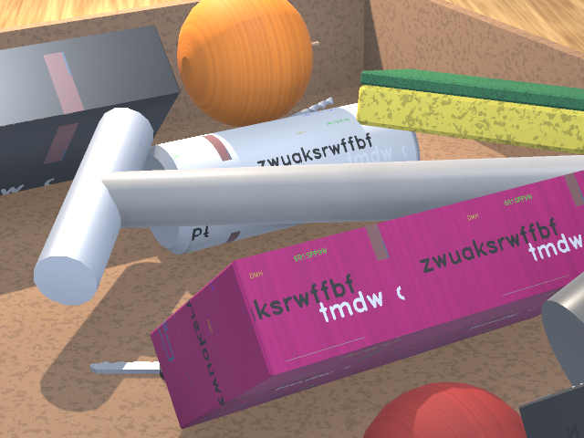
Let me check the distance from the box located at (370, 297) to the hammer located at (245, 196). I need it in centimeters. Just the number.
13.9
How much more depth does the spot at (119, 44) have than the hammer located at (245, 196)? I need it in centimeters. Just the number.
9.8
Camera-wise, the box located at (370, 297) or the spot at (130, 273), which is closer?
box located at (370, 297)
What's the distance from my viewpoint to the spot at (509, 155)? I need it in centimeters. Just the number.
72.4
